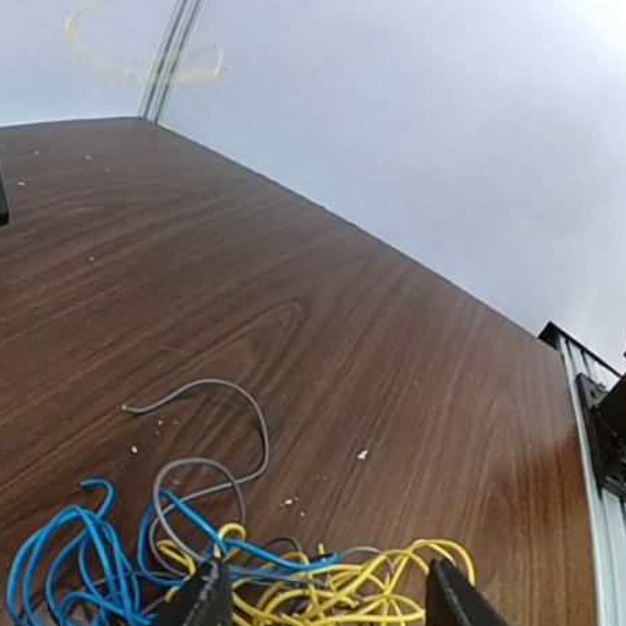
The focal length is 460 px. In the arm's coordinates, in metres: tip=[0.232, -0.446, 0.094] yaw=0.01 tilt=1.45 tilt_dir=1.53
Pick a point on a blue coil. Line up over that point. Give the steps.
Blue coil: pixel (80, 569)
Spot straight below the gripper: below the picture
Offset right in the picture ≈ -0.065 m
Offset up in the picture ≈ 0.022 m
Picture right, in the arm's axes = (cos(yaw), sin(yaw)) = (cos(0.01), sin(0.01)) = (1.000, 0.010)
Picture up, in the arm's axes = (-sin(yaw), cos(yaw)) = (-0.010, 1.000)
Move = offset right × picture right + offset up × picture up = -0.065 × (1.000, 0.010) + 0.022 × (-0.010, 1.000) = (-0.065, 0.021) m
Goal = tip + move = (0.232, -0.446) + (-0.065, 0.021) = (0.167, -0.425) m
Length of the move = √((-0.065)² + 0.021²) = 0.068 m
Lined up before the move (within 0.02 m)? 0.068 ≥ 0.02, so no
